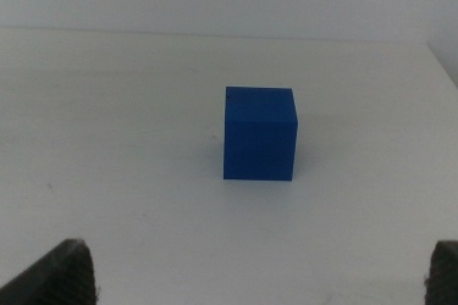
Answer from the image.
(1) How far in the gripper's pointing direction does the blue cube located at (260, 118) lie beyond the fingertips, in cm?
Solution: about 25.7cm
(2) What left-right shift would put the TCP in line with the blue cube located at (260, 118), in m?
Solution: 0.012m to the right
